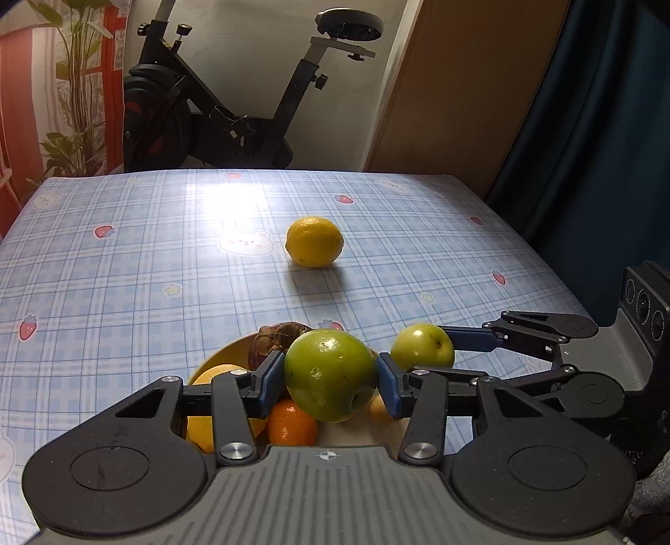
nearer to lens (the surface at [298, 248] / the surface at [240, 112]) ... The surface at [298, 248].
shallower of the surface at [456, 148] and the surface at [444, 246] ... The surface at [444, 246].
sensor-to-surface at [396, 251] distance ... 411 mm.
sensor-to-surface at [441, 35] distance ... 474 mm.
